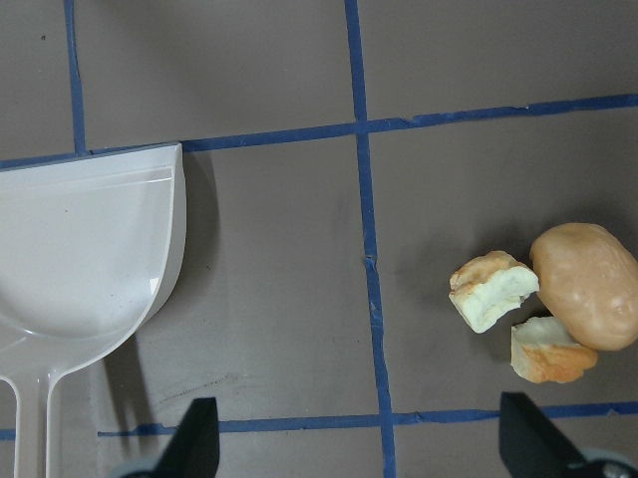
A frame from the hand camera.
Tell me the distance from the viewpoint to the point at (5, 128). Roughly is fine. Say it as you would aloud.
=> Four hundred five millimetres.
Depth reading at the point at (327, 353)? Roughly is fine. Say it as you would aloud.
=> Three hundred eighty-three millimetres.
Check whether the distance from the camera to the point at (390, 211) exceeds 300 millimetres.
=> Yep.
Work out how far the point at (232, 316) is from the point at (5, 128). Roughly is fine. Say it as you would aloud.
=> Two hundred sixty millimetres.
distance from camera to the point at (232, 316)? Roughly is fine. Say it as you would aloud.
=> Three hundred ninety millimetres.
Distance between the point at (390, 211) and the point at (319, 280) please
Roughly is fine. Say it as you would aloud.
=> Eighty-one millimetres.
